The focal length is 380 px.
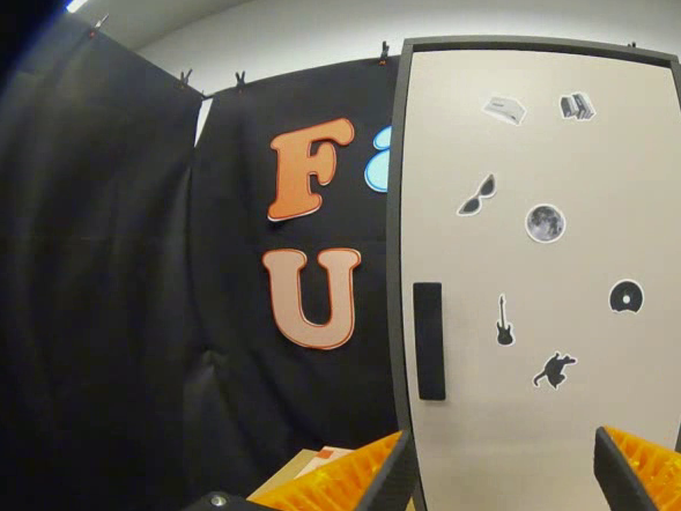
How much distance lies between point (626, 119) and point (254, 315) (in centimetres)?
105.0

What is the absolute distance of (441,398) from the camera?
1.291ft

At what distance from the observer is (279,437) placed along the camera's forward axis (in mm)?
1066

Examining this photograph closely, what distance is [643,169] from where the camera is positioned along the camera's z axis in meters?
0.316

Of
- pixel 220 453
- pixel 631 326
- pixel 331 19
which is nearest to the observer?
pixel 631 326

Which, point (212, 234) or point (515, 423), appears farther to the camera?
point (212, 234)

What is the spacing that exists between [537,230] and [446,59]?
11.05 inches

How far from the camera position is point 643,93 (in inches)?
12.43

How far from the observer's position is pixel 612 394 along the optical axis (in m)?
0.321

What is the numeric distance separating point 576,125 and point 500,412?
40.1cm

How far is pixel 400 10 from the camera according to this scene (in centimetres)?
113.1

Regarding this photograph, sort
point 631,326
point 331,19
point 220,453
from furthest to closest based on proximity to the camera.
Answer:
point 331,19, point 220,453, point 631,326

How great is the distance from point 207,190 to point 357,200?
0.546m

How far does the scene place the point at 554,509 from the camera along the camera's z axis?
342 millimetres

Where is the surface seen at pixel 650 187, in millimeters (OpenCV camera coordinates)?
(333, -98, 312)

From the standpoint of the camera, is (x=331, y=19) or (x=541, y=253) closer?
(x=541, y=253)

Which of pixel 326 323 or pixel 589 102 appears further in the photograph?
pixel 326 323

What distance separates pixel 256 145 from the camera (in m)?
1.169

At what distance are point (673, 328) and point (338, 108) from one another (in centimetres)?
105.0

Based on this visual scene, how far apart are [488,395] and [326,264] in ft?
2.272

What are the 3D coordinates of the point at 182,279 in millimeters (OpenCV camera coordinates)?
(-512, 70, 1118)

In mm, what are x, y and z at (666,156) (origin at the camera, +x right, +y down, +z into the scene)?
(356, -147, 304)

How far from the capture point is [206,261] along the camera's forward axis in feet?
3.791
